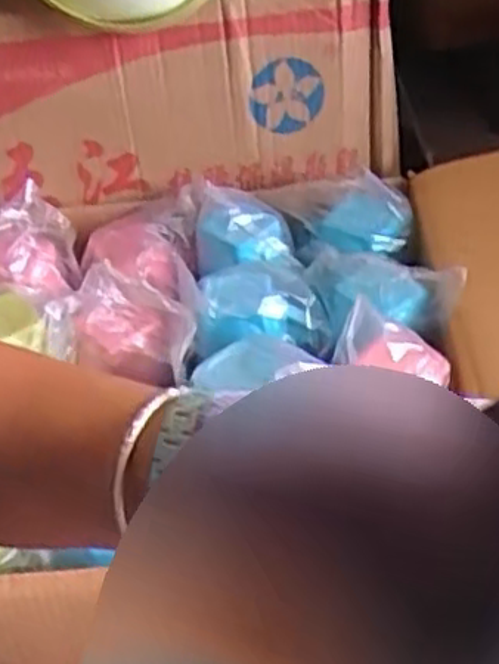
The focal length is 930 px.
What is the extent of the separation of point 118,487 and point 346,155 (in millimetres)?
668

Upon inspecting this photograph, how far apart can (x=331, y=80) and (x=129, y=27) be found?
0.655 ft

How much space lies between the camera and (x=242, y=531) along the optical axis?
31.4 cm

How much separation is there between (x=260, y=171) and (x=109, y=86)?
171mm

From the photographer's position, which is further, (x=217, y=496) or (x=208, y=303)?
(x=208, y=303)

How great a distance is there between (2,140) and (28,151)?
40mm

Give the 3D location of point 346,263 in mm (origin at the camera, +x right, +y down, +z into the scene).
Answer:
(87, -61, 841)

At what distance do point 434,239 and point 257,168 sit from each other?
0.196m

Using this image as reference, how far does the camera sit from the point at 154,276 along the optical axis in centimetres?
87.4

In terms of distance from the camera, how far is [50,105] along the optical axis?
0.900 metres

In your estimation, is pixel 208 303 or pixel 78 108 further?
pixel 78 108

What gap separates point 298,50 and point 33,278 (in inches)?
12.95

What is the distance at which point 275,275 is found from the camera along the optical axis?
84.3 centimetres

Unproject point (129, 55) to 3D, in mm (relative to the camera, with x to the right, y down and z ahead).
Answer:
(-111, -254, 857)

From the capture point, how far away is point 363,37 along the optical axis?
0.878 metres

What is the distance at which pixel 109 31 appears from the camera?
832 mm

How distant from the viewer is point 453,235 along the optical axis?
3.116 feet

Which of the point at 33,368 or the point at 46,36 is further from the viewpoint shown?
the point at 46,36

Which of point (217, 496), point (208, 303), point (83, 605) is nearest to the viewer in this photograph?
point (217, 496)

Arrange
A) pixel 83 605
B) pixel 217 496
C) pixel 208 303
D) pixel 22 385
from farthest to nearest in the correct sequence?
pixel 208 303 > pixel 83 605 > pixel 22 385 > pixel 217 496

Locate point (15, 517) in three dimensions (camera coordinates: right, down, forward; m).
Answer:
(-0.092, 0.073, 0.359)

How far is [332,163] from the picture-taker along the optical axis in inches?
37.17

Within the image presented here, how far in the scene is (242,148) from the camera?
936mm
